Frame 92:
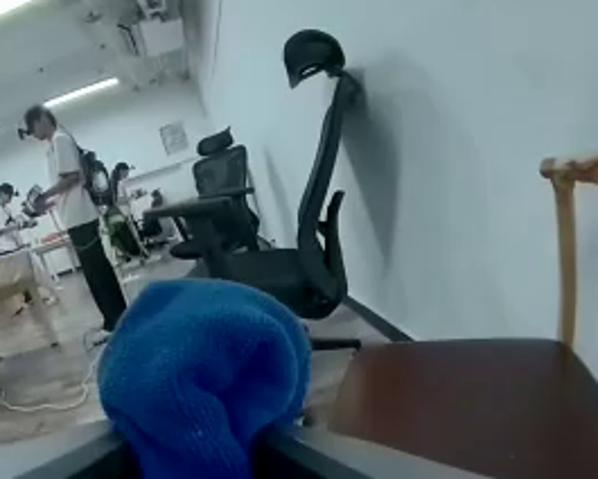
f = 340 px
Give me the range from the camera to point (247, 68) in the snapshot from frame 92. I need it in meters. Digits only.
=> 2.31
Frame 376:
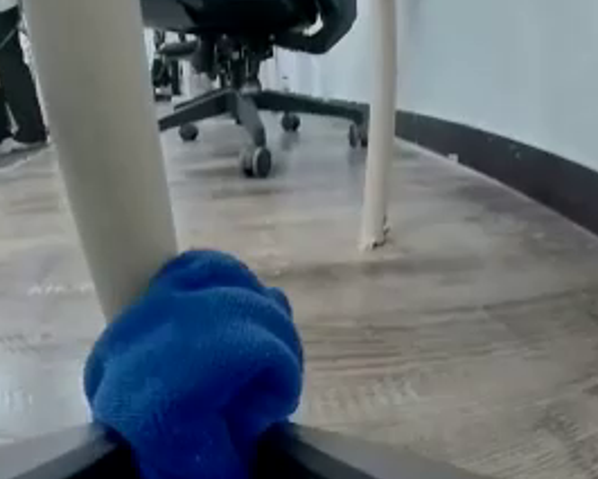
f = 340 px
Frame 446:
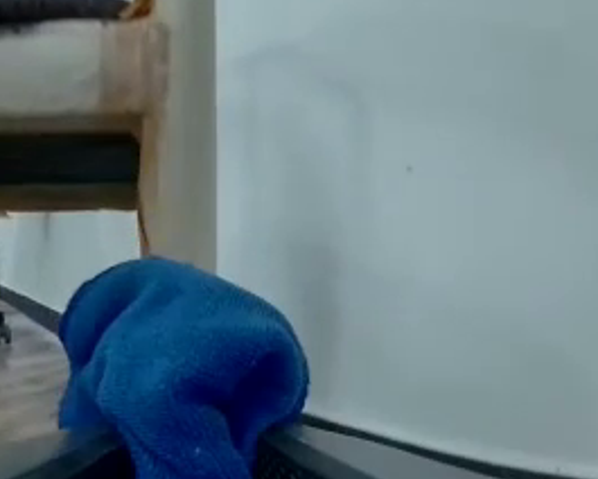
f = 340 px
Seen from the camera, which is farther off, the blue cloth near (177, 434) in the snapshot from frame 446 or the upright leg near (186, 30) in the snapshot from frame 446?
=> upright leg
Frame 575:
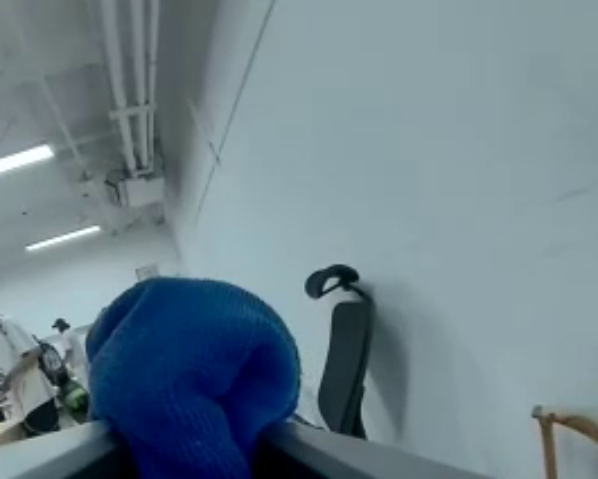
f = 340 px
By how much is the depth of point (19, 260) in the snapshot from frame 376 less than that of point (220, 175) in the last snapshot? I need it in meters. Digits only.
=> 2.19
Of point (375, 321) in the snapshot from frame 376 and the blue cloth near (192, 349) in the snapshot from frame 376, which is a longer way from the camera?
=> point (375, 321) in the snapshot from frame 376
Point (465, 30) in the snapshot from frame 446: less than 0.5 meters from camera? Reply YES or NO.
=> YES
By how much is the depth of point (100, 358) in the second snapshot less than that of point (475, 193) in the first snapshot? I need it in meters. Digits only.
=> 0.70
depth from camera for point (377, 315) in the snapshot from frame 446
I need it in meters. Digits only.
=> 0.40
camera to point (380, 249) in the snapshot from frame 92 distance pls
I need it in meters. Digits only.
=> 1.32
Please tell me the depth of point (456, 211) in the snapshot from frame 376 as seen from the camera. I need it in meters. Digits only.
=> 0.53
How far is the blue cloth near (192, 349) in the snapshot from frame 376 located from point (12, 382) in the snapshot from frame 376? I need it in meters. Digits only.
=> 0.24
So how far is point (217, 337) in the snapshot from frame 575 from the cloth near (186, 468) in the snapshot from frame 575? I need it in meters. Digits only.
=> 0.04
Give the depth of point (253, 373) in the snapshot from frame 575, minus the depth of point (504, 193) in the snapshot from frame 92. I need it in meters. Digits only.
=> -0.61
